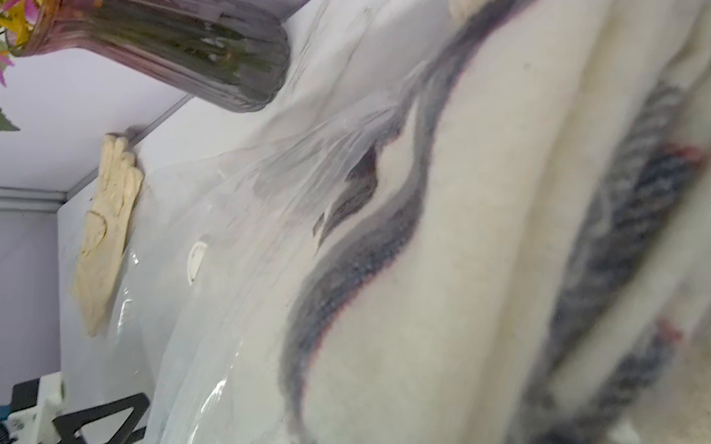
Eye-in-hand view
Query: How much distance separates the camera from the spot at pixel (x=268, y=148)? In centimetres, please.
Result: 48.6 centimetres.
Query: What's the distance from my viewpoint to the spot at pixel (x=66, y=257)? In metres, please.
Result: Depth: 0.820 metres.
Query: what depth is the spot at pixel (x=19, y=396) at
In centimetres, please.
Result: Depth: 52.3 centimetres.
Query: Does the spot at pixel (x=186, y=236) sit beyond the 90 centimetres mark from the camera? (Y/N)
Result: N.
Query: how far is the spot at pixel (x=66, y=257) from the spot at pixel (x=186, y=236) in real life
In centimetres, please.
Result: Straight line: 37.7 centimetres.
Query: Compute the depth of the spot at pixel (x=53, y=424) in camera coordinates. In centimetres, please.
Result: 47.8 centimetres or so.
